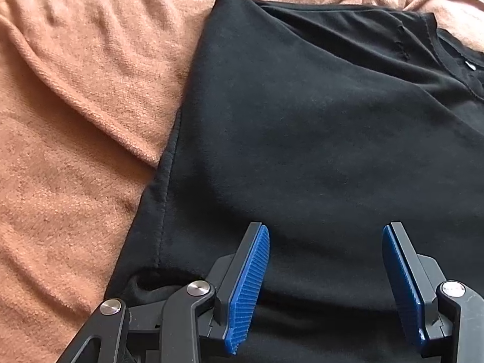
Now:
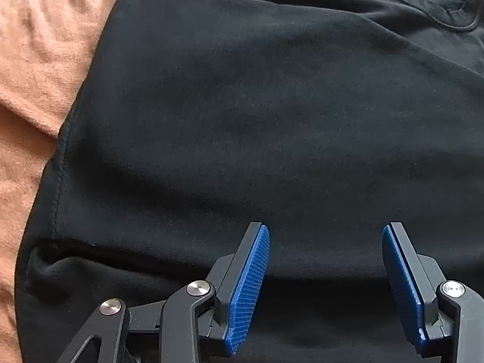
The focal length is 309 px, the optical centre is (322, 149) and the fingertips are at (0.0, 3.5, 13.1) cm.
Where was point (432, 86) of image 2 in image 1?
[470, 156]
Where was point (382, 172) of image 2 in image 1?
[434, 228]
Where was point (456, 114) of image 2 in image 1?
out of view
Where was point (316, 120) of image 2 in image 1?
[389, 182]
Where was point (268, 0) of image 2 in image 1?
[345, 59]
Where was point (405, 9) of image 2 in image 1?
[453, 82]
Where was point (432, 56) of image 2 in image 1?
[471, 130]
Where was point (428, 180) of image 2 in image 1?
[464, 236]
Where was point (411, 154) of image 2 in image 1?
[454, 215]
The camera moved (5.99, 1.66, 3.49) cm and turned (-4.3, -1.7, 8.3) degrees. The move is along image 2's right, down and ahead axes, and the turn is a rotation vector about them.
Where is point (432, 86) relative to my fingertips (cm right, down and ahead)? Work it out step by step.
Same point in image 1: (470, 156)
Lens distortion: too large to triangulate
Estimated depth ≈ 23.0 cm
Right of the camera ≈ 8.8 cm
Down from the camera ≈ -5.0 cm
From the fingertips = (right, down, depth) - fingertips = (8.8, -5.0, 23.0) - (0.0, 3.5, 13.1) = (8.8, -8.5, 9.9) cm
Between the fingers? no
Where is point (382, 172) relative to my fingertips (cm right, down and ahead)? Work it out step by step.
Same point in image 1: (434, 228)
Lens distortion: too large to triangulate
Estimated depth ≈ 17.7 cm
Right of the camera = (x - centre x) × depth / focal length = (382 - 322) × 17.7 / 309 = 3.4 cm
Down from the camera = (y - centre y) × depth / focal length = (172 - 149) × 17.7 / 309 = 1.3 cm
From the fingertips = (right, down, depth) - fingertips = (3.4, 1.3, 17.7) - (0.0, 3.5, 13.1) = (3.4, -2.2, 4.6) cm
Between the fingers? no
